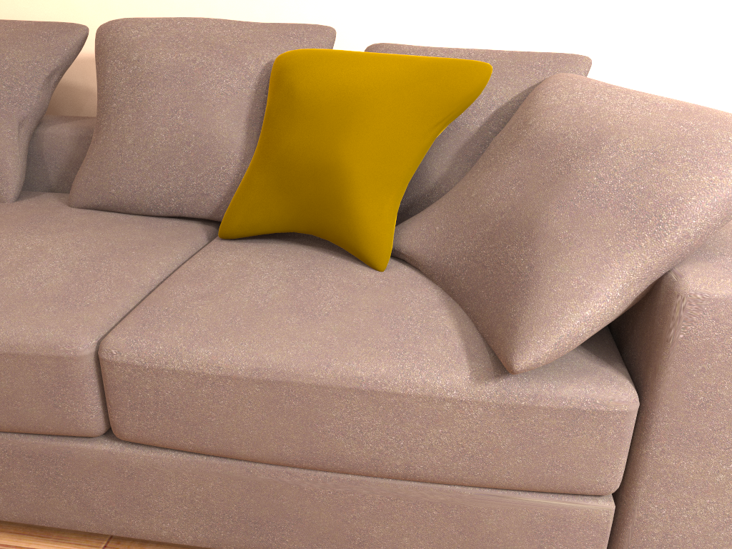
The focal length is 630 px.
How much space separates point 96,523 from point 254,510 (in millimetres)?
377

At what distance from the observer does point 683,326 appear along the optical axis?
1.04m

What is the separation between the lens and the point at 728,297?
1009 mm

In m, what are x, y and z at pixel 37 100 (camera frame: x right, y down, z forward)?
(-1.07, -0.57, 2.07)

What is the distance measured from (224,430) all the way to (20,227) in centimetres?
92

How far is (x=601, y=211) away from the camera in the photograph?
1108mm

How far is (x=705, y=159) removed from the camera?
3.50ft

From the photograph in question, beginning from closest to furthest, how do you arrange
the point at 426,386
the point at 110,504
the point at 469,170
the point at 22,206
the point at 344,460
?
the point at 426,386, the point at 344,460, the point at 110,504, the point at 469,170, the point at 22,206

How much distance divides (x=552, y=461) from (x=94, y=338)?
0.91 meters

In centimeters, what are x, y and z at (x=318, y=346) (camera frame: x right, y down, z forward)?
(-9, 14, 120)

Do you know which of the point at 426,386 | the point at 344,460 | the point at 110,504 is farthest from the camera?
the point at 110,504

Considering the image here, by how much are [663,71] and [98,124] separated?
189 cm

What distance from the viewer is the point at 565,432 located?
1.13 meters

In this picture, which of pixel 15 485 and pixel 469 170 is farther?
pixel 469 170

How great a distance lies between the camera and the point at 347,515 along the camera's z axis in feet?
4.22

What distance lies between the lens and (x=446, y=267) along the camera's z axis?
138 centimetres

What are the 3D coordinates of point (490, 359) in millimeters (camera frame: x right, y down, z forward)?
(232, 157, 1177)

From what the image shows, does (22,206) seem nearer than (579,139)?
No

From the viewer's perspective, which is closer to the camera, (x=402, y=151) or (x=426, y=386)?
(x=426, y=386)

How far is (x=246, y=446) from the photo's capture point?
1.24m

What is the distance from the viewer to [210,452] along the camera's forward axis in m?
1.27

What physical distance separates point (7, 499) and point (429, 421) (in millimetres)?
973

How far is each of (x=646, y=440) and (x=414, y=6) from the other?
1701 mm
